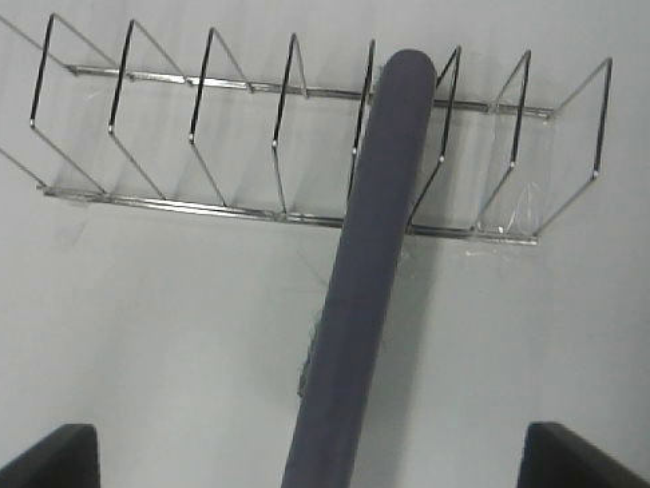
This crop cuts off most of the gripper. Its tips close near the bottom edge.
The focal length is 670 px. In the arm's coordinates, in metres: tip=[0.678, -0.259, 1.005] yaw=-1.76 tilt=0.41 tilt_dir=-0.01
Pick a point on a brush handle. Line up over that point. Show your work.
Brush handle: pixel (353, 334)
Going straight down, the gripper lands at: (328, 387)
Gap right in the picture ≈ 0.010 m
Gap up in the picture ≈ 0.021 m
Picture right, in the arm's axes = (cos(yaw), sin(yaw)) = (cos(-1.76), sin(-1.76)) = (-0.188, -0.982)
Picture up, in the arm's axes = (-sin(yaw), cos(yaw)) = (0.982, -0.188)
Move = gap right × picture right + gap up × picture up = 0.010 × (-0.188, -0.982) + 0.021 × (0.982, -0.188) = (0.019, -0.014) m
New position = tip + move = (0.678, -0.259) + (0.019, -0.014) = (0.697, -0.273) m
Length of the move = √(0.019² + (-0.014)²) = 0.024 m
Lined up already (within 0.02 m)? 0.024 ≥ 0.02, so no
